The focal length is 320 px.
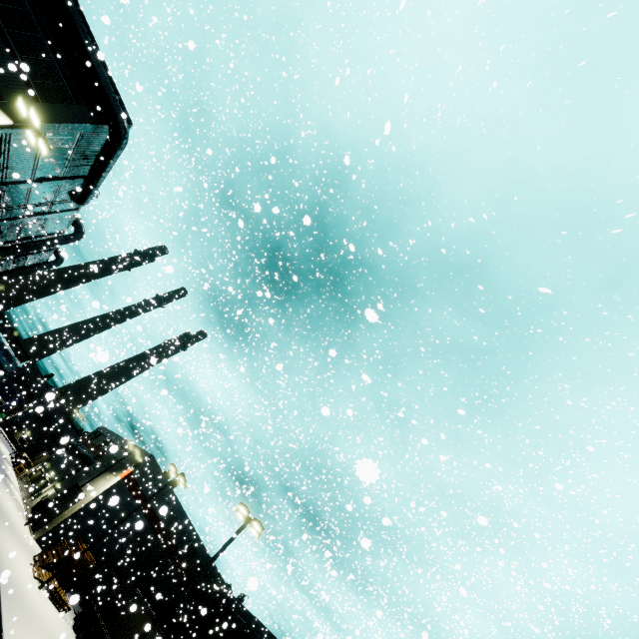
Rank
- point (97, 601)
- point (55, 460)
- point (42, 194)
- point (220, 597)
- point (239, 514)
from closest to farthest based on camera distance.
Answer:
point (239, 514) → point (42, 194) → point (97, 601) → point (220, 597) → point (55, 460)

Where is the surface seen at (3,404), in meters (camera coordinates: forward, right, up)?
(71.50, -70.72, -19.10)

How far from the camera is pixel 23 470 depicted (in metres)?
45.5

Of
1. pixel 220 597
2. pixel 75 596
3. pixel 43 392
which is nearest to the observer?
pixel 75 596

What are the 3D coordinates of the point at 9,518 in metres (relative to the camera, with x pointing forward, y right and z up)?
(24.67, -23.94, -15.38)

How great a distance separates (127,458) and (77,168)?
3153 cm

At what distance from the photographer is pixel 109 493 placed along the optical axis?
3259cm

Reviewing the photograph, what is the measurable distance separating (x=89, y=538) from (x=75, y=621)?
950 centimetres

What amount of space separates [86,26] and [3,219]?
691 inches

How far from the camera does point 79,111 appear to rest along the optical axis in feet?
56.9

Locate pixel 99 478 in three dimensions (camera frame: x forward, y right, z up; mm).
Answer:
(35438, -24419, -17663)

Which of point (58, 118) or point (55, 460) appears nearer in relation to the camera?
point (58, 118)

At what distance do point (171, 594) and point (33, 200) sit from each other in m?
42.4

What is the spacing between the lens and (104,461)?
39406 mm

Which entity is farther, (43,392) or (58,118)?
(43,392)

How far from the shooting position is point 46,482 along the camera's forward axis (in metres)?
39.5

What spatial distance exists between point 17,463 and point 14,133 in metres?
49.3

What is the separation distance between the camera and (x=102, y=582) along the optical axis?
1250 inches

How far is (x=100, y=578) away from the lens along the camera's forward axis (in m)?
31.7

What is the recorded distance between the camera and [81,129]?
1784 cm

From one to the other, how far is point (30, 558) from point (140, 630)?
9.81m

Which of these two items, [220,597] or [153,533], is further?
[220,597]

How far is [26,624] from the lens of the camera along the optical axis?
15078 mm
